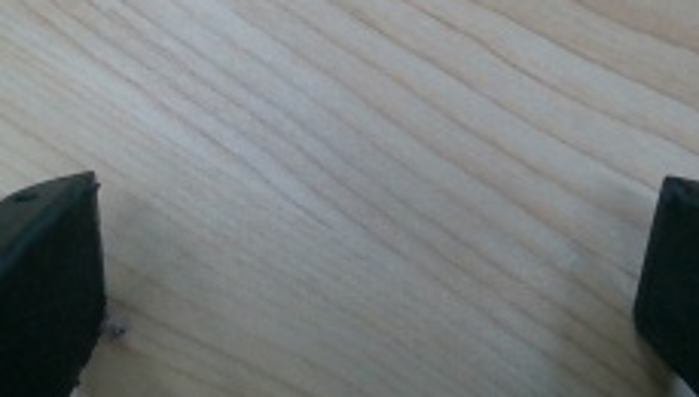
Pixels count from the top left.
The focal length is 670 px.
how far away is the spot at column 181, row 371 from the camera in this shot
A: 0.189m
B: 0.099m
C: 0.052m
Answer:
B
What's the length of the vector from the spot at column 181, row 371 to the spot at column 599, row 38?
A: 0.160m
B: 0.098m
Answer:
B
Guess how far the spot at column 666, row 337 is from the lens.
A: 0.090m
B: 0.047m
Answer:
A
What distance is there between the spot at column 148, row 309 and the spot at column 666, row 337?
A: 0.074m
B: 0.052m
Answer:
A
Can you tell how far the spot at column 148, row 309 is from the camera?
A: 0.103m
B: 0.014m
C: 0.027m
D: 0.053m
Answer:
A
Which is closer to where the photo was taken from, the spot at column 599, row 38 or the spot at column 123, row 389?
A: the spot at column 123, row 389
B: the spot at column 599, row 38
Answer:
A
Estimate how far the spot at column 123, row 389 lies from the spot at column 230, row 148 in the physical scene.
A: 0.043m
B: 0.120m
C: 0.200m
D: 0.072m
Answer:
A
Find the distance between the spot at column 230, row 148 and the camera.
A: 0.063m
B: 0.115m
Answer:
B
